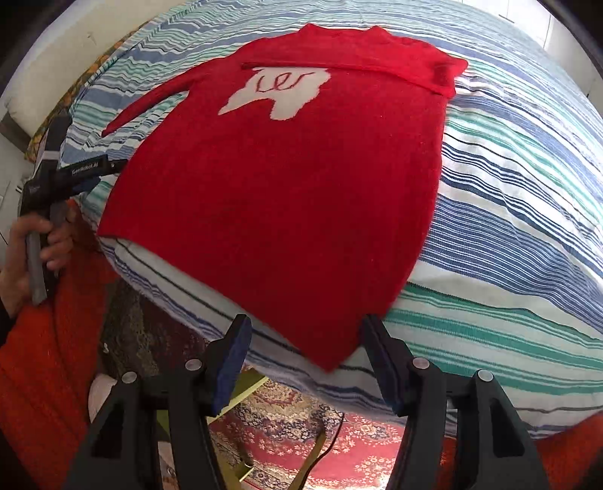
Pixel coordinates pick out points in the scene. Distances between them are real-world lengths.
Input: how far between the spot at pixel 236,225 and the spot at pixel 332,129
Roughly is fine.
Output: 11 centimetres.
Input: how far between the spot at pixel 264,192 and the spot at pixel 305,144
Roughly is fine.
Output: 5 centimetres.
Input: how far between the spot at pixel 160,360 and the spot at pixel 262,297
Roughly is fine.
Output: 78 centimetres.
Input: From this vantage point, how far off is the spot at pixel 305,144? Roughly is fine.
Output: 16 centimetres.
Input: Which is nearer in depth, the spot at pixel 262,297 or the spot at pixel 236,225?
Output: The spot at pixel 262,297.
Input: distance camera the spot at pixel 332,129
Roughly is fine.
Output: 16 centimetres.
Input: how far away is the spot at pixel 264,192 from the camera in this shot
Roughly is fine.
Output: 15 centimetres.
